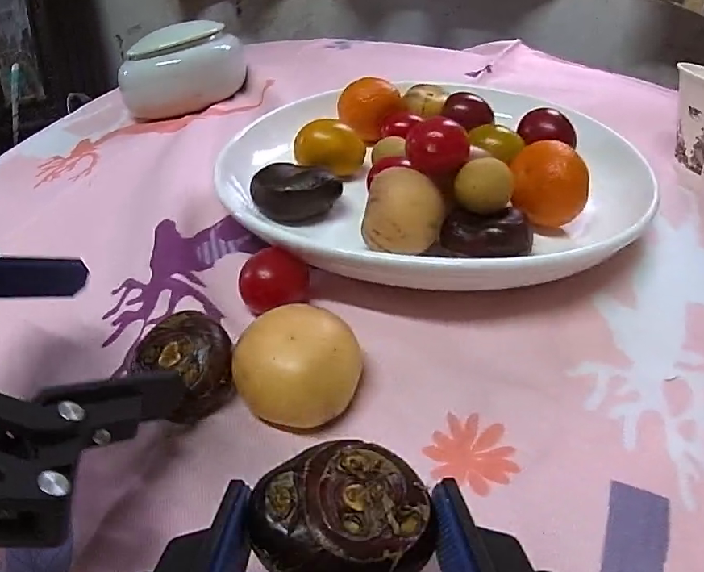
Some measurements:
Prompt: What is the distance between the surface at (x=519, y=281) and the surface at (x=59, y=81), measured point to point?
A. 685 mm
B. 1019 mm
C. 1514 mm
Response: C

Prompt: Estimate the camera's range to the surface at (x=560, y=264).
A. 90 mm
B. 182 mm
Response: B

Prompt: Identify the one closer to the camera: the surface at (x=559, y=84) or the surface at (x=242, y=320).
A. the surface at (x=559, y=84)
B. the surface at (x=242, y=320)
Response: B

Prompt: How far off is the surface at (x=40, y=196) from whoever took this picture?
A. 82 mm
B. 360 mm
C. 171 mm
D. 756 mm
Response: B

